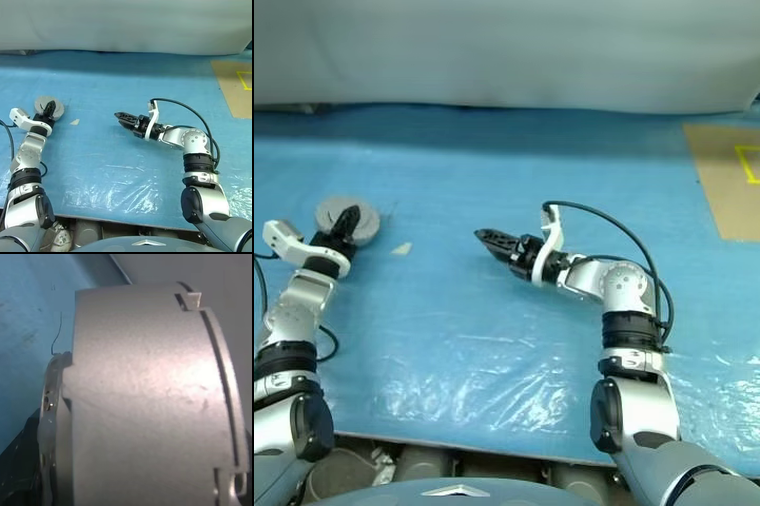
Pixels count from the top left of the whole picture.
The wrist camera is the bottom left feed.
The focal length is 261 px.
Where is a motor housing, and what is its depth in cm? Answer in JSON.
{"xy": [149, 418], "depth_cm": 5.7}
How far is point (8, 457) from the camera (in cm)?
7.2
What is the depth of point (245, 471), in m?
0.059
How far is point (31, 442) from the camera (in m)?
0.076
